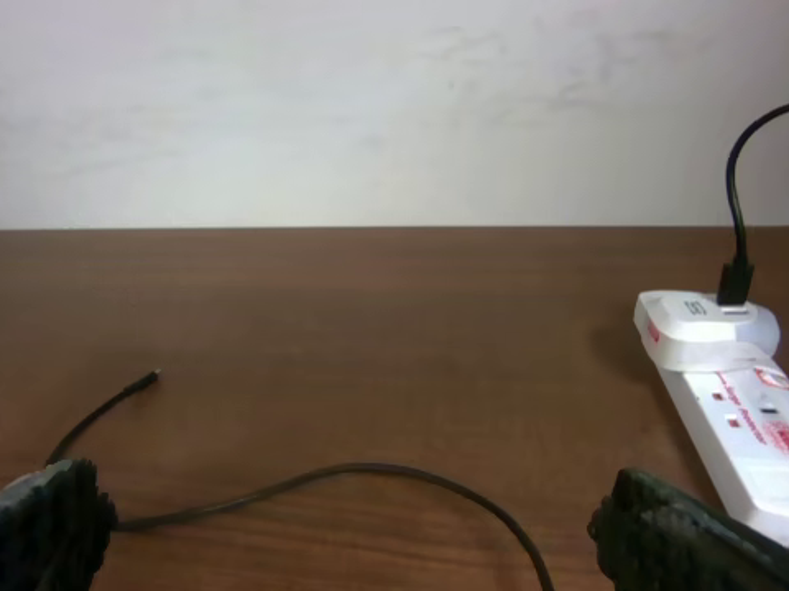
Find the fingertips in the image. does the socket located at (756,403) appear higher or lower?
higher
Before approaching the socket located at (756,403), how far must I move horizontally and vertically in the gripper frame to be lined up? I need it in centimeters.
right by 23.1 cm, then down by 11.4 cm
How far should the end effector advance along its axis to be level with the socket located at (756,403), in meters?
roughly 0.183 m
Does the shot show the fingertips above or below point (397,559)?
above
